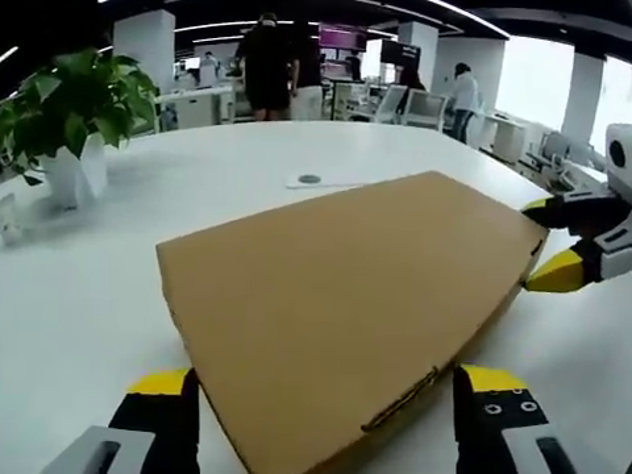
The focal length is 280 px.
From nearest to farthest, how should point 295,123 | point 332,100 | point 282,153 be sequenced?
point 282,153 → point 295,123 → point 332,100

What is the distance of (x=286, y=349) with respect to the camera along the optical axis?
102mm

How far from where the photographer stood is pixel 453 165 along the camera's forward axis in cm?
65.4

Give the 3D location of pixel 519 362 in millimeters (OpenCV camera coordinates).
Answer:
(185, 113, 184)

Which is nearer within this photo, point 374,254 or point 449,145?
point 374,254

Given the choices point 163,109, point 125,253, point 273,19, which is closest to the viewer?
point 125,253

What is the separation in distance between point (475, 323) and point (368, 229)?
3.53 inches

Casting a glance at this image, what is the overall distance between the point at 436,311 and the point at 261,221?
11.9 centimetres

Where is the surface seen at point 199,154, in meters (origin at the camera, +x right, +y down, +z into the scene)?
(-0.285, -0.202, 0.619)

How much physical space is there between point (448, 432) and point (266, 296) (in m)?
0.159

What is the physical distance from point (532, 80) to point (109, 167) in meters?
5.933

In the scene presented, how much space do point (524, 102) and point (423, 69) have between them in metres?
2.525

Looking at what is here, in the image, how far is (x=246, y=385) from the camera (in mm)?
88

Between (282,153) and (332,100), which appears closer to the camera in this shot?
(282,153)

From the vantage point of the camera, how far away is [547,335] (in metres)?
0.206

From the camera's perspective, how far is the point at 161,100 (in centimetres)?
253.3

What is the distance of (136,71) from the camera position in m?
0.401

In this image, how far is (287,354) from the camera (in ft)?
0.329

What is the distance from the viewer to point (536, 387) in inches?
6.27

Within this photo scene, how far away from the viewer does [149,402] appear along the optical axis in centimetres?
7.2

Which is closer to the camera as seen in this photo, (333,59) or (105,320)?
(105,320)

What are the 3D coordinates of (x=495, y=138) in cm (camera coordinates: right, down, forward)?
(308.8, -174.9, 388.9)

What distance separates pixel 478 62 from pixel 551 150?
2827 mm
